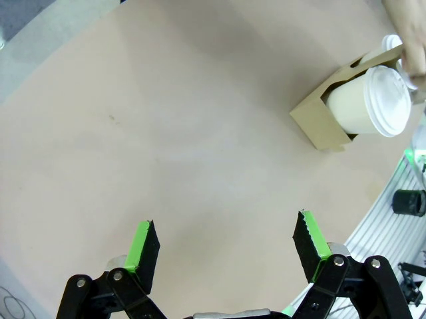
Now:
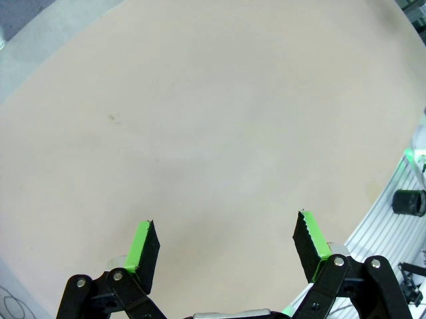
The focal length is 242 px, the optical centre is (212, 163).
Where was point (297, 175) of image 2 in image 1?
[297, 175]
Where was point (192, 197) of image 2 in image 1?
[192, 198]
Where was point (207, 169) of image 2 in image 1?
[207, 169]
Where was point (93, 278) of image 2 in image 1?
[93, 278]
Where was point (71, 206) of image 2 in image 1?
[71, 206]
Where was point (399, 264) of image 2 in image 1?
[399, 264]
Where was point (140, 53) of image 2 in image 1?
[139, 53]
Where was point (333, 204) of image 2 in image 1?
[332, 204]
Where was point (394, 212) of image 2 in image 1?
[394, 212]
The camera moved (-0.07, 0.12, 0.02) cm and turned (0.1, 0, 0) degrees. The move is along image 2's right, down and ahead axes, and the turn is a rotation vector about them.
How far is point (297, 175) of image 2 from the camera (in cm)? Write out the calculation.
Same point in image 1: (297, 175)
Lens distortion: small
With the camera's turn undone = (297, 175) rotated by (-0.1, 0, 0) degrees = (297, 175)
Disparity in x = 297 - 297 = 0 px, too small to triangulate
Estimated depth ≈ 38.7 cm
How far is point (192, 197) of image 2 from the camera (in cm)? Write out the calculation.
Same point in image 1: (192, 198)
Lens distortion: small
With the camera's turn undone = (192, 198) rotated by (-0.1, 0, 0) degrees = (192, 198)
Disparity in y = 198 - 197 = 1 px, too small to triangulate
Estimated depth ≈ 35.4 cm
